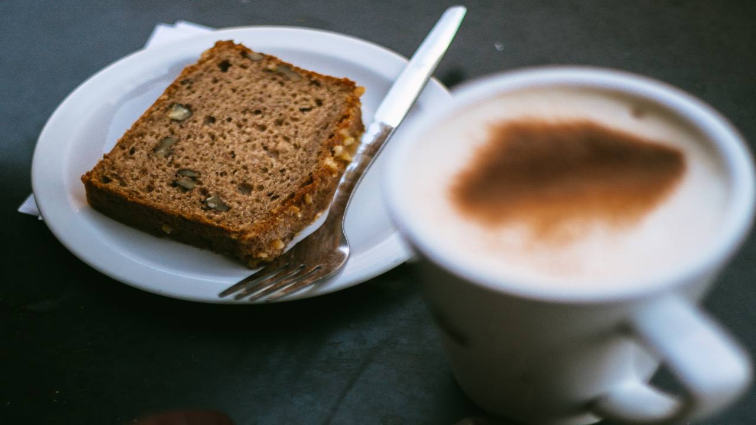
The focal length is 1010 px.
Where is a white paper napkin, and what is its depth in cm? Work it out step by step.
Location: (151, 42)
Endpoints: (23, 212), (184, 20)
Size in pixels = √((184 - 23)² + (212 - 20)²) = 251 px
True size ≈ 12.7 cm
Depth = focal length × true size / size in pixels = 1010 × 12.7 / 251 = 51.1 cm
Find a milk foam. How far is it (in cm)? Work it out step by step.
Location: (595, 239)
Endpoints: (409, 185), (724, 202)
Size in pixels = √((724 - 409)² + (202 - 185)²) = 315 px
True size ≈ 9.1 cm
Depth = focal length × true size / size in pixels = 1010 × 9.1 / 315 = 29.2 cm
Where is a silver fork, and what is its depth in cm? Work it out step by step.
Location: (331, 233)
Endpoints: (274, 298), (462, 6)
Size in pixels = √((462 - 274)² + (298 - 6)²) = 347 px
True size ≈ 13.9 cm
Depth = focal length × true size / size in pixels = 1010 × 13.9 / 347 = 40.5 cm
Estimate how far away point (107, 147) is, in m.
0.447
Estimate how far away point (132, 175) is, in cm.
42.6
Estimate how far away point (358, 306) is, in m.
0.384
